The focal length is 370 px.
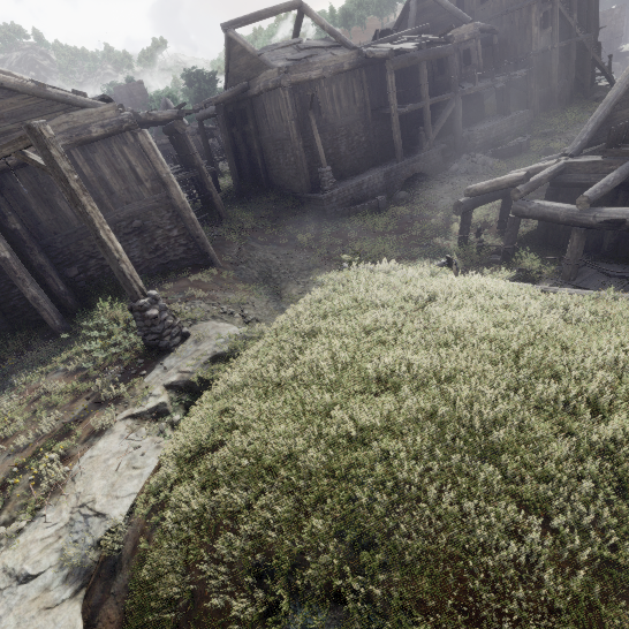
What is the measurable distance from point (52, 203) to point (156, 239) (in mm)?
3125

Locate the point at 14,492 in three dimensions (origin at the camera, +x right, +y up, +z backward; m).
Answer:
(-4.72, -2.82, -5.86)

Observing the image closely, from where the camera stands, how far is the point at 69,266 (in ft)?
42.7

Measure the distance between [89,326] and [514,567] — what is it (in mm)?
11684

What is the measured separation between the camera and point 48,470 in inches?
229

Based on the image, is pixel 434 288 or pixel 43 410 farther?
pixel 43 410

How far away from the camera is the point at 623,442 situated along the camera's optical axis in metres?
3.32

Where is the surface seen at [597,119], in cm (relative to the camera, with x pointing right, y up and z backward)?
(981, 672, -1276)

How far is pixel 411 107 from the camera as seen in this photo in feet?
68.3

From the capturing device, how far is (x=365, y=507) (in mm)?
3609

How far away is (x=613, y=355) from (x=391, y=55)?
2037 cm

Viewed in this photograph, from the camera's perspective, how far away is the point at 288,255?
692 inches

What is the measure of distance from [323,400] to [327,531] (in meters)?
1.62

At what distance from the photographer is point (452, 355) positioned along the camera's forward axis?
4769 mm

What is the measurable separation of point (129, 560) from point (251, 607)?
6.99 ft

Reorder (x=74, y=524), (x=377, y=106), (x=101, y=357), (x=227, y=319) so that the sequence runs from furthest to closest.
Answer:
(x=377, y=106) > (x=227, y=319) > (x=101, y=357) > (x=74, y=524)

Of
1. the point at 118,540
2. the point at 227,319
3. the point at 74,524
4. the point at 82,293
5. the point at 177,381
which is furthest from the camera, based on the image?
the point at 82,293

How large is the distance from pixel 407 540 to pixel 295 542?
1144 millimetres

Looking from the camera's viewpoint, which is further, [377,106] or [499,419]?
[377,106]

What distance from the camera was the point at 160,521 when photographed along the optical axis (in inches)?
182

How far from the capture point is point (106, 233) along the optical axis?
307 inches

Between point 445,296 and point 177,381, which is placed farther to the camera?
point 177,381

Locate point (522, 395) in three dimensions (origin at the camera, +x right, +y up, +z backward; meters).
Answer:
(2.40, -0.94, -4.11)
